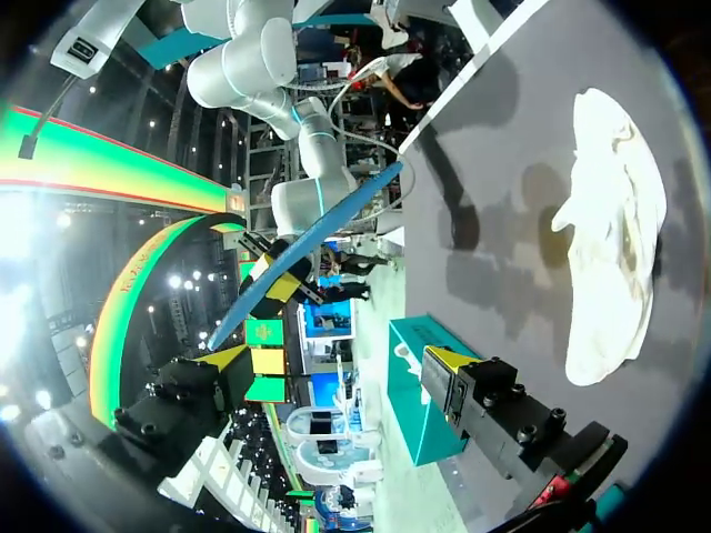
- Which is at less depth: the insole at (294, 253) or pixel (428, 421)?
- That's the insole at (294, 253).
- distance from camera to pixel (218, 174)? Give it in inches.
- I'd estimate 226.1in.
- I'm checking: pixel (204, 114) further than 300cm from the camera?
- Yep
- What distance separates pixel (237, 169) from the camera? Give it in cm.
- It's about 632.0cm away.
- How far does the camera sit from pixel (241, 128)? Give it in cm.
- It's roughly 589.3cm from the lens.
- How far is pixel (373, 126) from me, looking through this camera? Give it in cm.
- Approximately 238.2cm.
